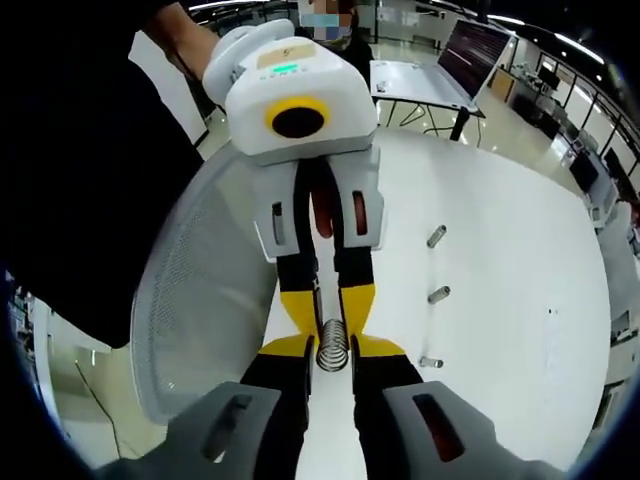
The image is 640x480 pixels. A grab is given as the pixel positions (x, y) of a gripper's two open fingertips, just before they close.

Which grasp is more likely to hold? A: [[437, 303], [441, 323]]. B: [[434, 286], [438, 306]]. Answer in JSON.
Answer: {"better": "B", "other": "finger_hits_object"}

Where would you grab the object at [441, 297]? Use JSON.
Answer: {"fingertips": [[425, 295], [449, 296]]}

